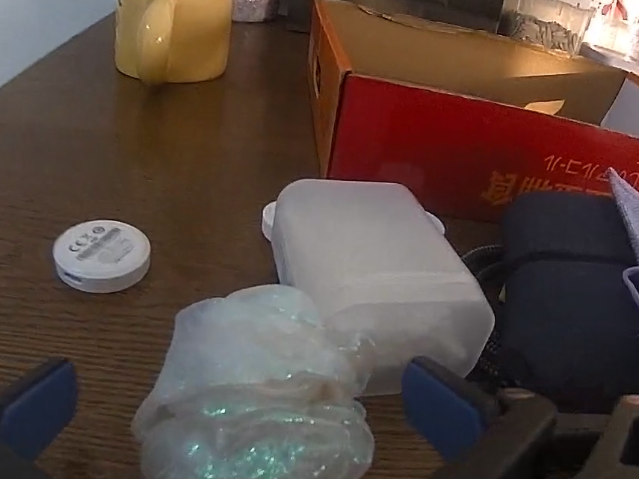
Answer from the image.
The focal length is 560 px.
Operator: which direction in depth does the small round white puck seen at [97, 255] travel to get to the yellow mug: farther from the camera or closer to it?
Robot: farther
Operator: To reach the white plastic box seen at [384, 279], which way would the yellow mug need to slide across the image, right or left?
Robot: right
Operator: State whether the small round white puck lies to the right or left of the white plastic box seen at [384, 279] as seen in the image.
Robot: left
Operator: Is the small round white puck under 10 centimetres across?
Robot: yes
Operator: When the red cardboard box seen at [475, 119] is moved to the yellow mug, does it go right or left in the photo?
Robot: left
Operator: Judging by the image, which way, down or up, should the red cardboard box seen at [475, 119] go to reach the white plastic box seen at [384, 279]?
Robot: down
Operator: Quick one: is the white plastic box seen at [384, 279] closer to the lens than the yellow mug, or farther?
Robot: closer
